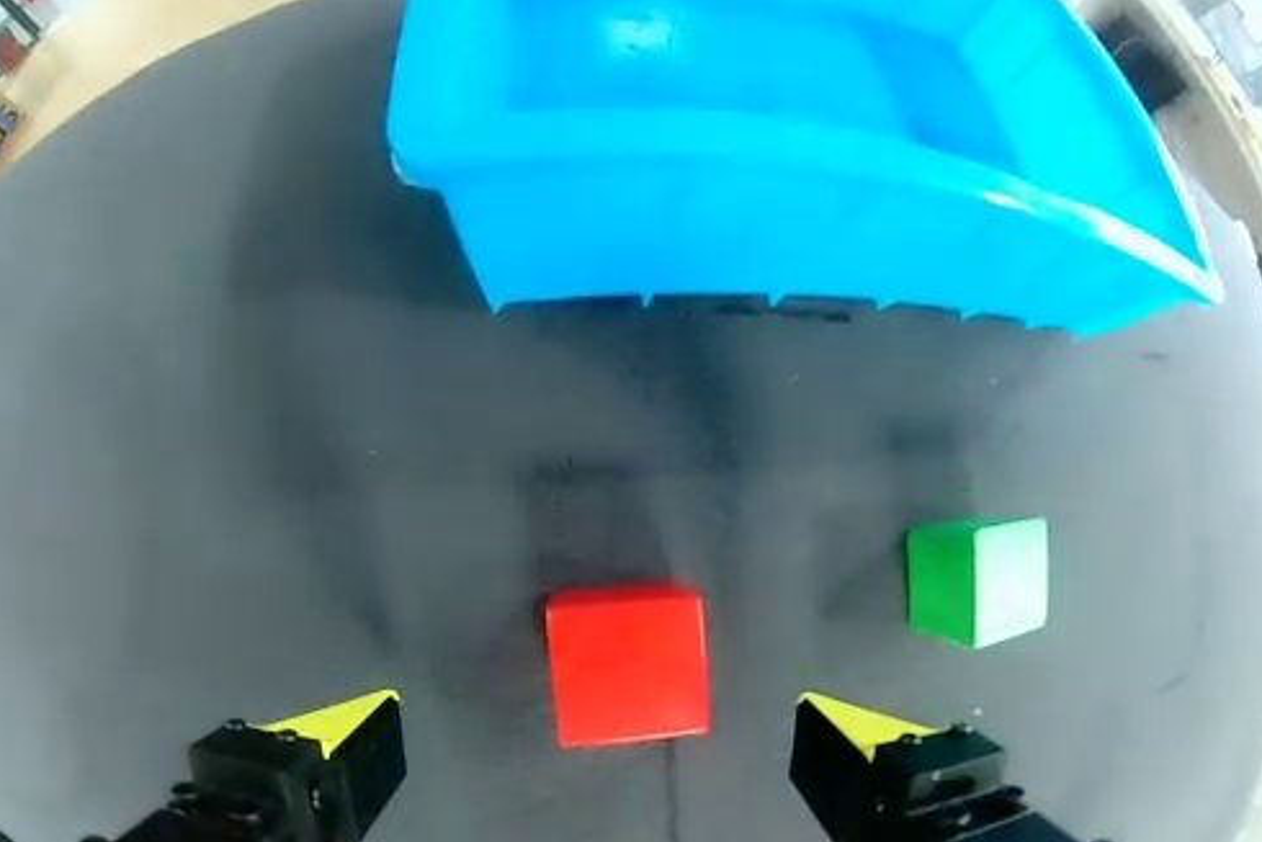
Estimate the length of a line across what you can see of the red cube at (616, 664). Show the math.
Physical size ≈ 2.9 cm
Opposite edges: (552, 670), (704, 657)
Apparent size = √((704 − 552)² + (670 − 657)²) = 153 px
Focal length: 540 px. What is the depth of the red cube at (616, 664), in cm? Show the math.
Distance from the camera = focal length × physical size / apparent size = 540 × 2.9 / 153 = 10.2 cm
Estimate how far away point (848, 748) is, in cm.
7.6
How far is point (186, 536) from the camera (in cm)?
11.9
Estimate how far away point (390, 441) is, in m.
0.124
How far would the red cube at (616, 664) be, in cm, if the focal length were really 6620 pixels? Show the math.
Distance from the camera = focal length × physical size / apparent size = 6620 × 2.9 / 153 = 125.5 cm
